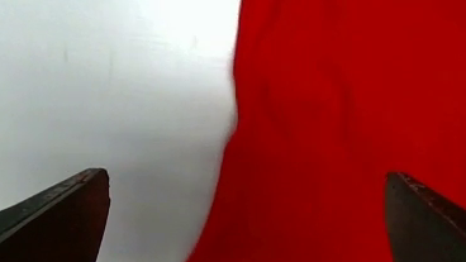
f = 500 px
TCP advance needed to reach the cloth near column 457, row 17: 14.7 cm
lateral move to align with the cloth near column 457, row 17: 11.6 cm right
